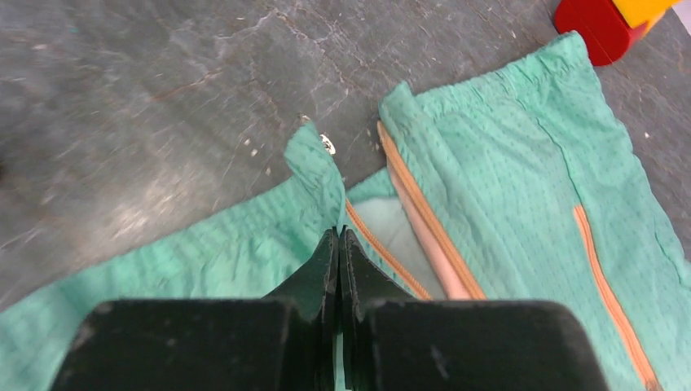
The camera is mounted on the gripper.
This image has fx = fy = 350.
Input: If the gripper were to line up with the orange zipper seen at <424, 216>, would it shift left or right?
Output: right
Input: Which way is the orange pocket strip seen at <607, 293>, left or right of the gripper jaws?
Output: right
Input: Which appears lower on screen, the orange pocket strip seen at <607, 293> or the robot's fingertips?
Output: the orange pocket strip seen at <607, 293>
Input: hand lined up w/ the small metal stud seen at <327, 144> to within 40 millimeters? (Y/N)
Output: Y
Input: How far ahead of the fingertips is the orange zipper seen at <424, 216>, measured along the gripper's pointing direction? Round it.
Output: ~4 centimeters
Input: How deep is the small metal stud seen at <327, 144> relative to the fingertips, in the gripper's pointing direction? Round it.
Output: ~8 centimeters
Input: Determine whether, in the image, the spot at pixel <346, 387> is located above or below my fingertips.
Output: below
